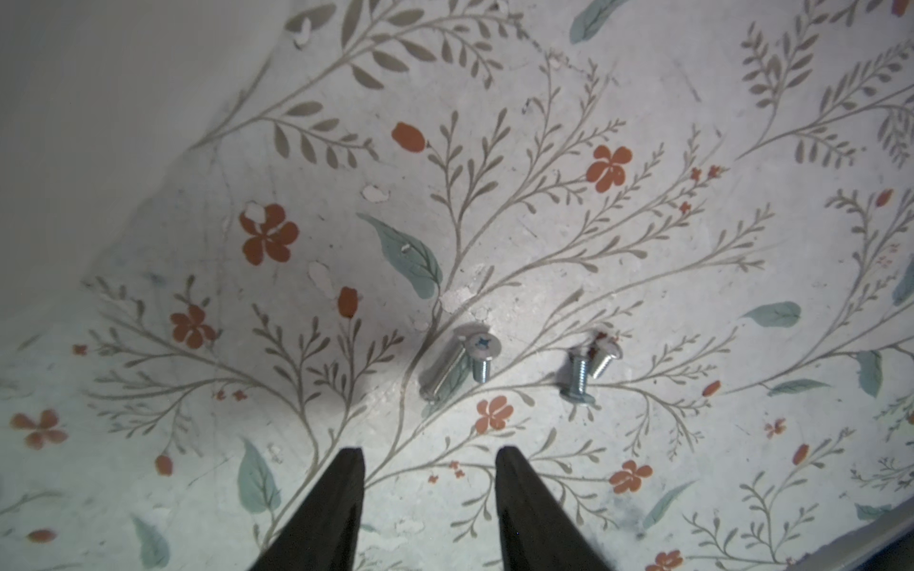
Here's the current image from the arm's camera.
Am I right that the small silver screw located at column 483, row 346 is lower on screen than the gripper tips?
no
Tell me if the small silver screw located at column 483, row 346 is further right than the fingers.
yes
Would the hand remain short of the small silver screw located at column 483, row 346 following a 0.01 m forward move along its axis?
yes
